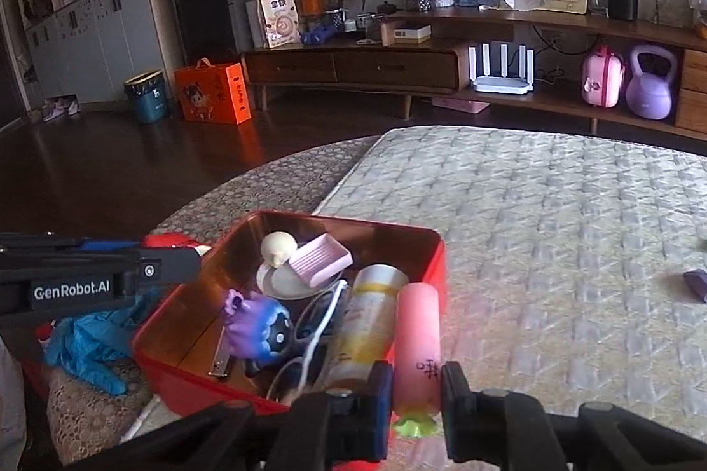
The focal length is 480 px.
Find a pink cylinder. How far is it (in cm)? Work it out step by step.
Position in the image: (419, 337)
Opposite edges: (395, 349), (440, 350)
Span in pixels = sqrt((440 - 395)^2 + (350 - 349)^2) = 45 px
Real span: about 1.4 cm
Depth = focal length * real span / span in pixels = 480 * 1.4 / 45 = 14.9 cm
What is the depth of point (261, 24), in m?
2.001
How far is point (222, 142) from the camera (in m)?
2.047
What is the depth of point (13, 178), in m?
2.275
